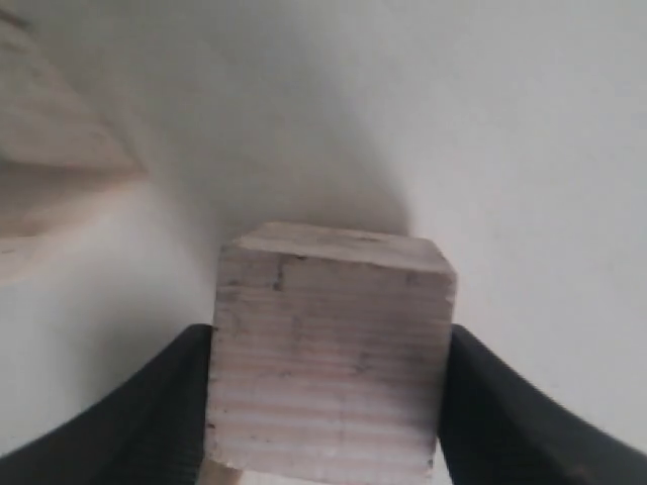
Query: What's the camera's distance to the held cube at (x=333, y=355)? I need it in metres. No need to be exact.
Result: Approx. 0.10 m
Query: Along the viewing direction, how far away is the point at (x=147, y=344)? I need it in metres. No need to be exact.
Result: Approx. 0.17 m
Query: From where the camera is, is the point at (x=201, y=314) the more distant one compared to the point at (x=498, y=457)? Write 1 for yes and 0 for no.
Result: 1
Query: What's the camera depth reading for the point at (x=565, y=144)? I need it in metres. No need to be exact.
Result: Approx. 0.15 m
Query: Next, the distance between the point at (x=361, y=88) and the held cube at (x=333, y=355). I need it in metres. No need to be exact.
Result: Approx. 0.09 m
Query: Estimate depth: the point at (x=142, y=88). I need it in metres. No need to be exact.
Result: Approx. 0.16 m
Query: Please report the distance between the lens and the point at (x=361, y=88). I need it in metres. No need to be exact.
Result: Approx. 0.15 m
